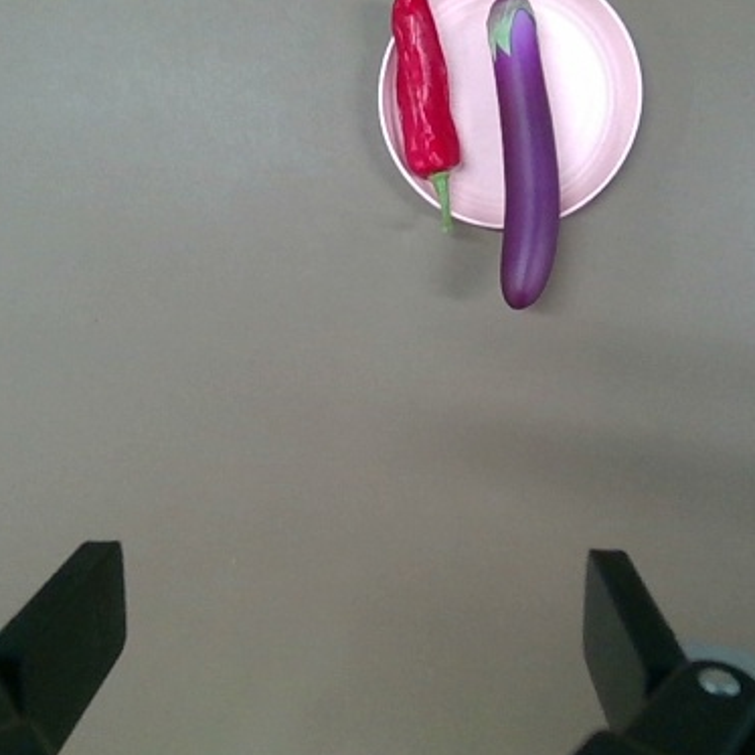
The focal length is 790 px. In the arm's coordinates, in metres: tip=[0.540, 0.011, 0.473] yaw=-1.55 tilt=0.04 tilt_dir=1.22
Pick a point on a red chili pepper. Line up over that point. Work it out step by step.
Red chili pepper: at (432, 152)
Spot straight below the gripper: (413, 330)
Gap right in the image ≈ 0.018 m
Gap up in the image ≈ 0.138 m
Image right, in the arm's axes = (cos(yaw), sin(yaw)) = (cos(-1.55), sin(-1.55)) = (0.021, -1.000)
Image up, in the arm's axes = (-sin(yaw), cos(yaw)) = (1.000, 0.021)
Move = gap right * image right + gap up * image up = 0.018 * (0.021, -1.000) + 0.138 * (1.000, 0.021) = (0.138, -0.015) m
Target = tip + move = (0.540, 0.011) + (0.138, -0.015) = (0.678, -0.004) m
Distance to move = sqrt(0.138^2 + (-0.015)^2) = 0.139 m
Already lined up (within 0.02 m)? 0.139 >= 0.02, so no
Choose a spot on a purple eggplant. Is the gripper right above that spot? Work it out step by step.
Purple eggplant: at (531, 227)
Spot straight below the gripper: (413, 330)
Gap right in the image ≈ 0.088 m
Gap up in the image ≈ 0.081 m
Image right, in the arm's axes = (cos(yaw), sin(yaw)) = (cos(-1.55), sin(-1.55)) = (0.021, -1.000)
Image up, in the arm's axes = (-sin(yaw), cos(yaw)) = (1.000, 0.021)
Move = gap right * image right + gap up * image up = 0.088 * (0.021, -1.000) + 0.081 * (1.000, 0.021) = (0.083, -0.086) m
Target = tip + move = (0.540, 0.011) + (0.083, -0.086) = (0.623, -0.075) m
Distance to move = sqrt(0.083^2 + (-0.086)^2) = 0.120 m
Lined up (within 0.02 m)? 0.120 >= 0.02, so no
